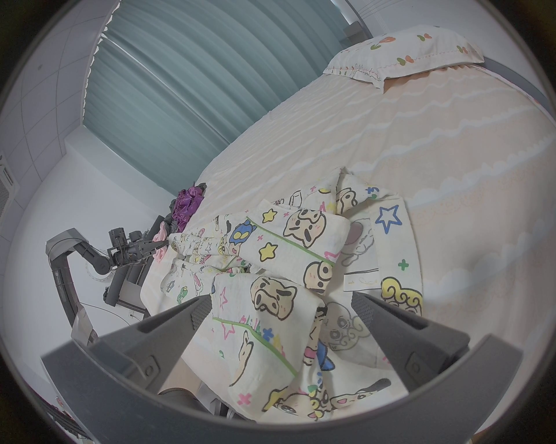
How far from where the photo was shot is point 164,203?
7.274 ft

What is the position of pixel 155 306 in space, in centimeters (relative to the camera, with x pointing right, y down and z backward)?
(-44.2, 30.5, -40.2)

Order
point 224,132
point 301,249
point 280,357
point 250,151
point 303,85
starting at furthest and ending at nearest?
point 224,132, point 303,85, point 250,151, point 301,249, point 280,357

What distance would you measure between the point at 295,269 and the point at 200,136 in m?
1.925

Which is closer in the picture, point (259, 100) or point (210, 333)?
point (210, 333)

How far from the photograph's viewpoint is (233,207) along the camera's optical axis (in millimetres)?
369

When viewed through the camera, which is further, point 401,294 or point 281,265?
point 281,265

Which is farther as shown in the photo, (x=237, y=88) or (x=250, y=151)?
(x=237, y=88)

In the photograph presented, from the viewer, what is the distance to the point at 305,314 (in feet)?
0.334

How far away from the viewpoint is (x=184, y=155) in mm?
1682

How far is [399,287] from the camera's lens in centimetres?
8.4

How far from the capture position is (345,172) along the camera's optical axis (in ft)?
0.549

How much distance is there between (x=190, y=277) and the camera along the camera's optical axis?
0.964 feet

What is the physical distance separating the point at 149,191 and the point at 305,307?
2982 mm

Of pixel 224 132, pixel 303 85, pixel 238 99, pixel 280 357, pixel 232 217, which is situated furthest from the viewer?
pixel 224 132

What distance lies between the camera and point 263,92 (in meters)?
1.112

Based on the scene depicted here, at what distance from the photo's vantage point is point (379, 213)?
0.121 m

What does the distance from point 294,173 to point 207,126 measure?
1674mm

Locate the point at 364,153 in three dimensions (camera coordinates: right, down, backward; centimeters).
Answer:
(12.0, -9.6, -17.9)

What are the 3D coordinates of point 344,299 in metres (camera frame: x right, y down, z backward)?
(0.054, 0.063, -0.107)

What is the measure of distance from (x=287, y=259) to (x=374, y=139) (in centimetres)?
20.9

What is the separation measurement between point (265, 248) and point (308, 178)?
0.444 ft

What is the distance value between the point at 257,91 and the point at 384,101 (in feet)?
4.550
